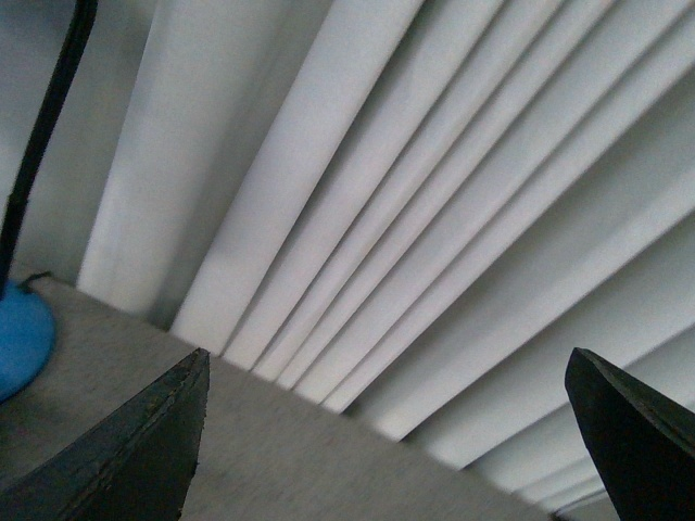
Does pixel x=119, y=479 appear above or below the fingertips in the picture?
below
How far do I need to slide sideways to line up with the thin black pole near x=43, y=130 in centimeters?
19.4 to the left
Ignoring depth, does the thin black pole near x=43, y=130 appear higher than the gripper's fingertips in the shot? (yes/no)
yes
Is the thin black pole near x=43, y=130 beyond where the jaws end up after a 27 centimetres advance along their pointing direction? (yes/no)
no
